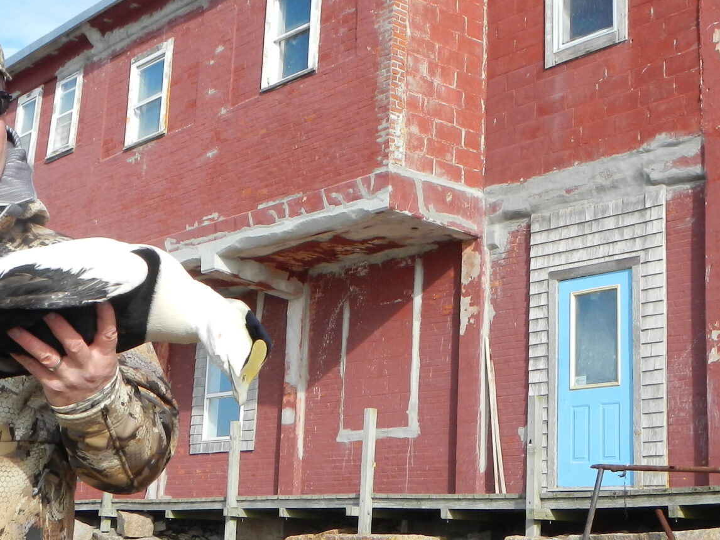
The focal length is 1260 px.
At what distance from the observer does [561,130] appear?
12785 millimetres

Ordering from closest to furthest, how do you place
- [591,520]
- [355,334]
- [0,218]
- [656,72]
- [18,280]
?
[18,280], [0,218], [591,520], [656,72], [355,334]

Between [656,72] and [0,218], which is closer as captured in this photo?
[0,218]

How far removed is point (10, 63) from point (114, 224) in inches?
205

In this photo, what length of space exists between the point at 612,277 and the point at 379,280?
317 centimetres

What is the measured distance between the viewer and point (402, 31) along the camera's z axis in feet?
43.3

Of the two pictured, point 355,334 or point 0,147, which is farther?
point 355,334

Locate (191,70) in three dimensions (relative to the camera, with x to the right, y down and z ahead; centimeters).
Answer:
(-222, -263, 1653)

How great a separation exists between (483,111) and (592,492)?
4.72 m

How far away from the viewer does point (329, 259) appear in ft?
48.3

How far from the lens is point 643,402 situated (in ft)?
37.9

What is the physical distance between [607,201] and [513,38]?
238 centimetres

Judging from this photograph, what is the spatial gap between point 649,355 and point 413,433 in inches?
122

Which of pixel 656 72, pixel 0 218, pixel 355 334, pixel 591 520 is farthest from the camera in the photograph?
pixel 355 334

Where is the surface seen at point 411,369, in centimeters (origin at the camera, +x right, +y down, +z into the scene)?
(56, 109, 1386)

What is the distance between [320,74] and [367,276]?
93.3 inches

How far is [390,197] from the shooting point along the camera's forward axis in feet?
41.5

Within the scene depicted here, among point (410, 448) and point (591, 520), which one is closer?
point (591, 520)

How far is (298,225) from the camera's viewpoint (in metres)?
13.7

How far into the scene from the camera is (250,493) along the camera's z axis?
1579cm

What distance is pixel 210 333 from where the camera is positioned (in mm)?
2309

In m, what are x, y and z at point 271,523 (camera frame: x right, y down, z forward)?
(-1.01, 2.89, 14.35)

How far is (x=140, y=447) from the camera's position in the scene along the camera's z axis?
7.28 feet
